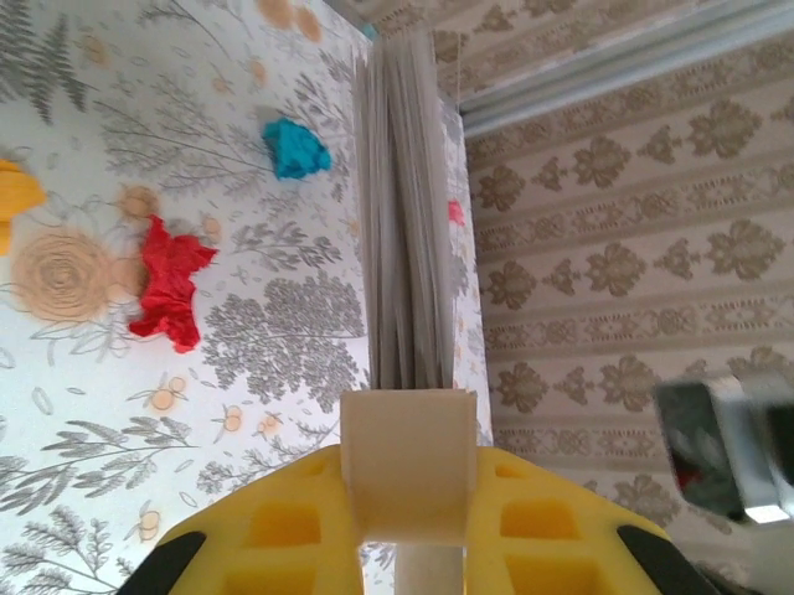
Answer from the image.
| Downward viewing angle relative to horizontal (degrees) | 33 |
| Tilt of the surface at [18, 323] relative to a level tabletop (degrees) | 0 |
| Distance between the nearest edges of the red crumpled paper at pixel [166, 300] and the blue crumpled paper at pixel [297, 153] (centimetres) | 9 |
